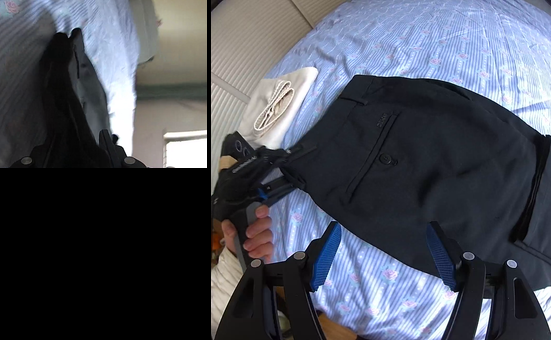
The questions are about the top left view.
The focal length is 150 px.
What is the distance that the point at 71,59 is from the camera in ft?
0.528

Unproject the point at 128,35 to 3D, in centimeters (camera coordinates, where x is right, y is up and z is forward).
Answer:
(25.2, 45.4, 130.7)

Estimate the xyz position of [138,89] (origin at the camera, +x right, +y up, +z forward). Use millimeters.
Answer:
(616, -84, 2503)

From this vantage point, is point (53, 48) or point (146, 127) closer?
point (53, 48)

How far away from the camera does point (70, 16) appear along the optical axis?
0.241 metres

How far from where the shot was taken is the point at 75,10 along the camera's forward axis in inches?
10.33

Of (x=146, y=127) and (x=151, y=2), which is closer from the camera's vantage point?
(x=151, y=2)

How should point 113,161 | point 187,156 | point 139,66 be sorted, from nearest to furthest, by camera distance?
point 113,161
point 187,156
point 139,66

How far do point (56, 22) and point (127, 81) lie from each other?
79.1 centimetres

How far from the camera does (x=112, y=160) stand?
0.077 m

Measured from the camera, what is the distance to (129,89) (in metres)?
1.059

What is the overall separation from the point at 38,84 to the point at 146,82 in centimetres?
261.7

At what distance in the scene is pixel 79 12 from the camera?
11.10 inches

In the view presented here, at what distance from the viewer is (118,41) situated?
73.3cm

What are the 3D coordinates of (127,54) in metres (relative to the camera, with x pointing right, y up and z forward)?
(0.197, 0.235, 1.123)

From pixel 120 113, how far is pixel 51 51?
50.3cm

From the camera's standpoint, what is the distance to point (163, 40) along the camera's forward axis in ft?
6.709

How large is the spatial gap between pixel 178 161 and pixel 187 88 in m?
1.201

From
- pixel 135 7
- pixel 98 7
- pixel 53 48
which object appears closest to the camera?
pixel 53 48

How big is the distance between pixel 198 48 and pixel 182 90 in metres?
0.759

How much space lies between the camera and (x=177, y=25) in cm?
183.4

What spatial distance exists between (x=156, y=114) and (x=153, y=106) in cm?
14.9

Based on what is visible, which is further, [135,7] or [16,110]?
[135,7]
